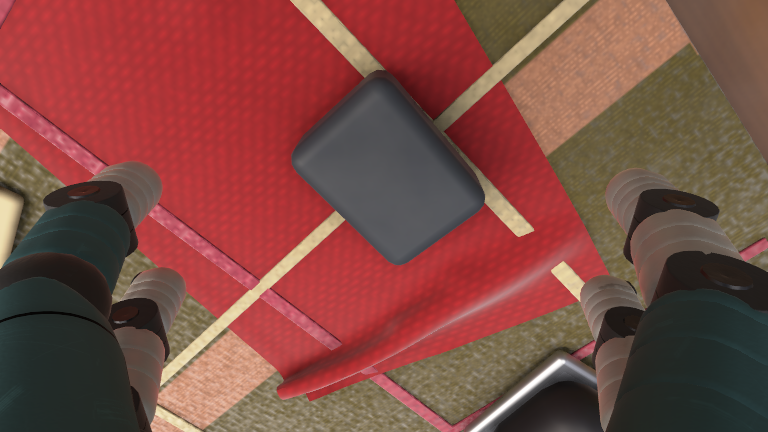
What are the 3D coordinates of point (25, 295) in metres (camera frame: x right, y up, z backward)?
(-0.054, -0.012, -0.065)

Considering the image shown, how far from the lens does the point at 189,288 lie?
266 mm

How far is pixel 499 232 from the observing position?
246mm

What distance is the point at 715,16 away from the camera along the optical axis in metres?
0.197

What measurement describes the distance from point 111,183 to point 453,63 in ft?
0.505

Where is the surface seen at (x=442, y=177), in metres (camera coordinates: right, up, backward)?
(0.026, 0.017, -0.194)

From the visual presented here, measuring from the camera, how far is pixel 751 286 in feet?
0.229

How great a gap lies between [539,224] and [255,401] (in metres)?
0.232

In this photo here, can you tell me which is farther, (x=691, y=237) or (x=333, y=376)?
(x=333, y=376)

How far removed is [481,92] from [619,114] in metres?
0.071

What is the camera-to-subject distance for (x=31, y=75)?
8.29 inches

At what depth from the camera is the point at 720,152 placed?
22.3 cm

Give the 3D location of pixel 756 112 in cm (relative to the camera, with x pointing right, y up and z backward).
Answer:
(18.6, 5.2, -21.6)

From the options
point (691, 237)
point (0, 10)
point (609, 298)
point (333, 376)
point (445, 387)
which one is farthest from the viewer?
point (445, 387)

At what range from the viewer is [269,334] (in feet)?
0.926

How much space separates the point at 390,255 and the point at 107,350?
0.518 ft

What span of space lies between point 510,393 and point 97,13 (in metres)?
0.320

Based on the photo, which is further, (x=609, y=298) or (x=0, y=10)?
(x=0, y=10)

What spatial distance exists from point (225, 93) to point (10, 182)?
0.136 m

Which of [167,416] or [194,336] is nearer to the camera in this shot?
[194,336]

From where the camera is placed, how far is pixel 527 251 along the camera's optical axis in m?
0.244

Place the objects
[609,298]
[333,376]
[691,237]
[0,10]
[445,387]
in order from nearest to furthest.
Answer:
[691,237] < [609,298] < [0,10] < [333,376] < [445,387]

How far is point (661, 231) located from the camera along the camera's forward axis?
9.1 cm
